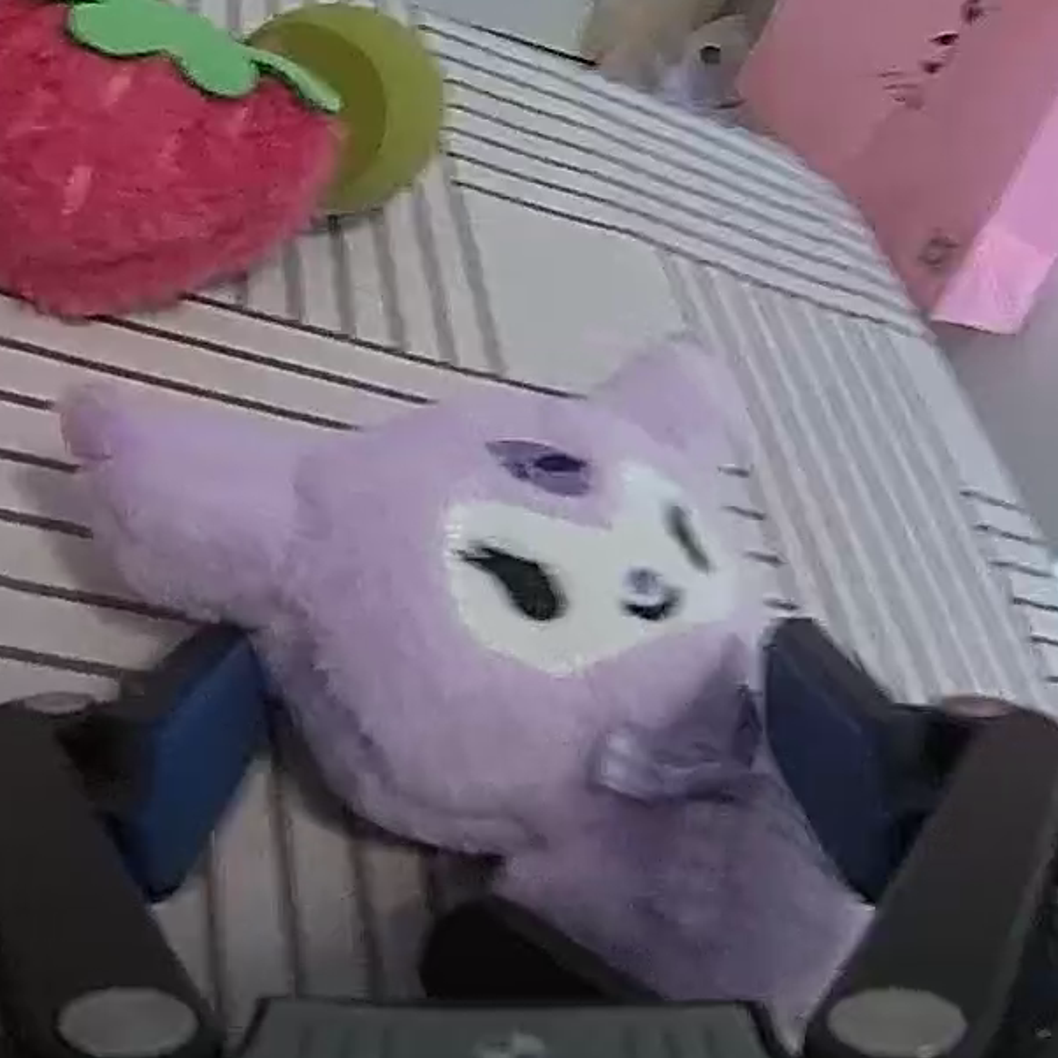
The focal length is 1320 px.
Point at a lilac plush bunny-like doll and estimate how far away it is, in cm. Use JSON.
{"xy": [500, 607], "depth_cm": 14.8}
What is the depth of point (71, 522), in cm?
17.1
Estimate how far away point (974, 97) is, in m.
0.805
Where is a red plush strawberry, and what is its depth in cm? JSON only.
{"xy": [129, 155], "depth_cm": 18.6}
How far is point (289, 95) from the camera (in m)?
0.204
